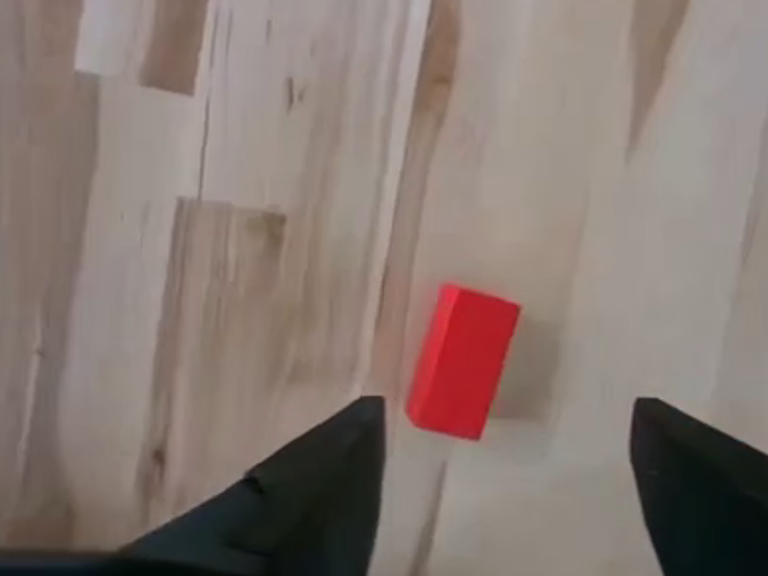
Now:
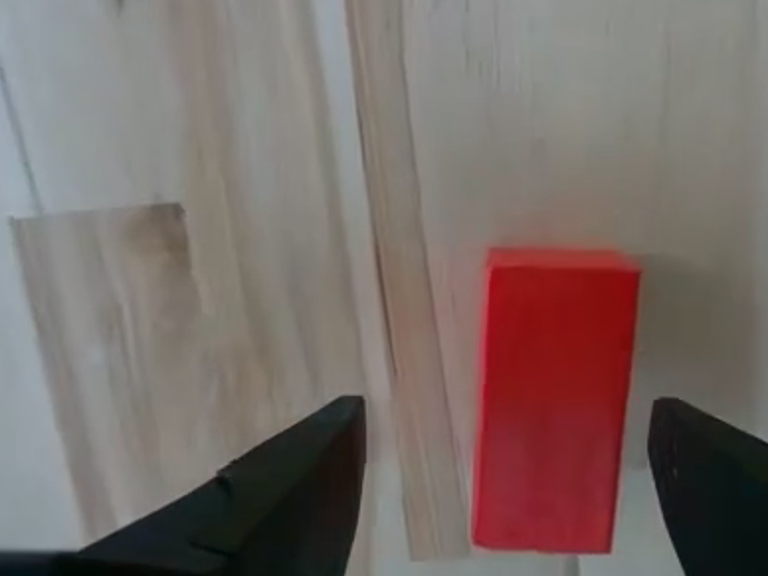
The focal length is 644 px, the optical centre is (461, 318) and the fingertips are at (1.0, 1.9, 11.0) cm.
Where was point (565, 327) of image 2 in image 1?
[482, 327]
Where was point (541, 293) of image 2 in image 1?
[471, 311]
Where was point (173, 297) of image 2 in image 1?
[263, 267]
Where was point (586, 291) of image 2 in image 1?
[492, 315]
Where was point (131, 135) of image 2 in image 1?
[270, 173]
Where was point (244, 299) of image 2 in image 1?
[304, 277]
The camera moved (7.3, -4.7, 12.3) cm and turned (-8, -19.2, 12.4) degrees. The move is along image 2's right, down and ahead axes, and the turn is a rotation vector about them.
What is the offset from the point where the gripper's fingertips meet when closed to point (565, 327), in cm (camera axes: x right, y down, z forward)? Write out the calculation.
Same point in image 1: (482, 327)
Lens distortion: small
Corrected for the turn = (482, 327) rotated by (8, 19.2, -12.4) degrees = (700, 204)
Disparity in x = 700 − 565 = 135 px
Pixels from centre = 700 − 461 = 239 px
Depth = (focal length × move right − pixels from centre × move ahead) / disparity = (644 × 7.3 − 239 × 12.3) / 135 = (4701.2 − 2939.7) / 135 = 1761.5 / 135 = 13.0 cm
Right of the camera = (x − centre x) × depth / focal length = (565 − 461) × 13.0 / 644 = 2.1 cm
Down from the camera = (y − centre y) × depth / focal length = (327 − 318) × 13.0 / 644 = 0.2 cm
From the fingertips = (right, down, depth) − fingertips = (2.1, 0.2, 13.0) − (1.0, 1.9, 11.0) = (1.1, -1.7, 2.0) cm
Would the fingertips close on that exact spot? no
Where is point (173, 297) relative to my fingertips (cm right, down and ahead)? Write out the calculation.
Same point in image 1: (263, 267)
Lens distortion: small
Corrected for the turn = (263, 267) rotated by (8, 19.2, -12.4) degrees = (466, 199)
Disparity in x = 466 − 173 = 293 px
Pixels from centre = 466 − 461 = 5 px
Depth = (focal length × move right − pixels from centre × move ahead) / disparity = (644 × 7.3 − 5 × 12.3) / 293 = (4701.2 − 61.5) / 293 = 4639.7 / 293 = 15.8 cm
Right of the camera = (x − centre x) × depth / focal length = (173 − 461) × 15.8 / 644 = -7.1 cm
Down from the camera = (y − centre y) × depth / focal length = (297 − 318) × 15.8 / 644 = -0.5 cm
From the fingertips = (right, down, depth) − fingertips = (-7.1, -0.5, 15.8) − (1.0, 1.9, 11.0) = (-8.1, -2.4, 4.8) cm
Would the fingertips close on that exact spot? no
